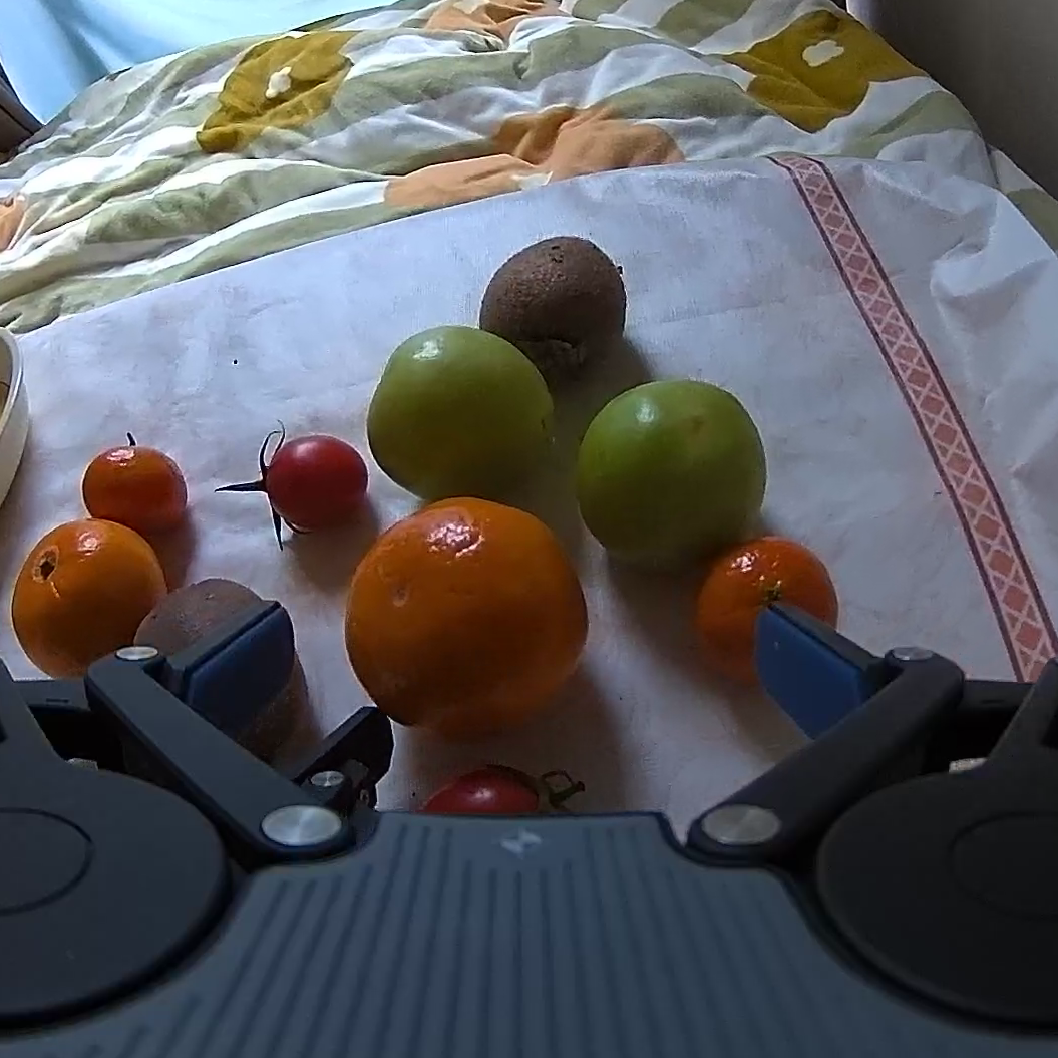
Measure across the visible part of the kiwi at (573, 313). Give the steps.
Real size ≈ 4.7 cm
Edges: (506, 261), (612, 343)
Size in pixels = √((612 − 506)² + (343 − 261)²) = 134 px
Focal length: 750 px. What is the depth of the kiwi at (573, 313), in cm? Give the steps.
Distance from the camera = focal length × real size / size in pixels = 750 × 4.7 / 134 = 26.3 cm
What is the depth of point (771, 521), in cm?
21.4
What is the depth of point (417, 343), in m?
0.227
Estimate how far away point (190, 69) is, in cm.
101.6
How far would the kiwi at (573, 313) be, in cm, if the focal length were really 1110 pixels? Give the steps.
Distance from the camera = focal length × real size / size in pixels = 1110 × 4.7 / 134 = 38.9 cm
